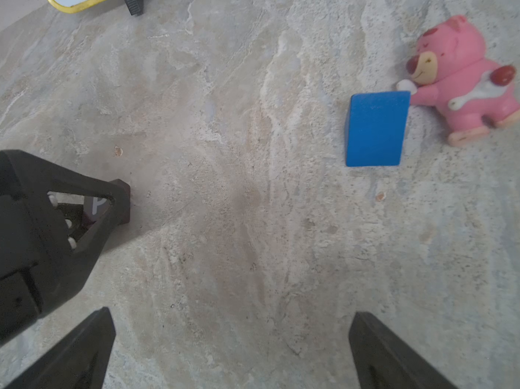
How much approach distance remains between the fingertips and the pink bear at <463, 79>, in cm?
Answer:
8.0 centimetres.
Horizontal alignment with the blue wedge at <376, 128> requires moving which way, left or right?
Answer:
Right.
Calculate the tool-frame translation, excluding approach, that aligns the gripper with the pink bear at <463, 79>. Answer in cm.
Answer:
12.4 centimetres right and 7.4 centimetres up.
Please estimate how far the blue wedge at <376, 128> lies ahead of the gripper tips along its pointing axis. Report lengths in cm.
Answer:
8.3 centimetres.
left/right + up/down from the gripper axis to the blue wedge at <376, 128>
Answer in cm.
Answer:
8.5 centimetres right and 4.8 centimetres up.
